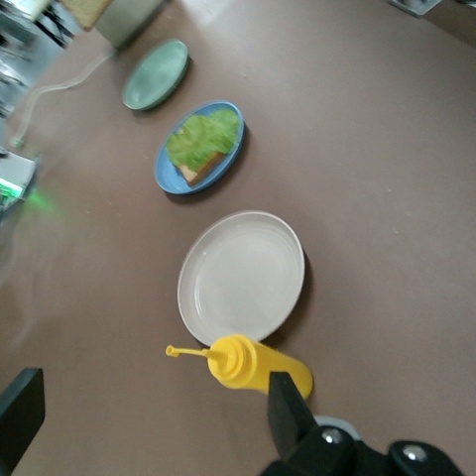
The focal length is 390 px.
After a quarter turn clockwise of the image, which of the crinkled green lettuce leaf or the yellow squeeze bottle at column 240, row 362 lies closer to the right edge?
The crinkled green lettuce leaf.
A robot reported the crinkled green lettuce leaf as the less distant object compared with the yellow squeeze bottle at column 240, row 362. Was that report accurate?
No.
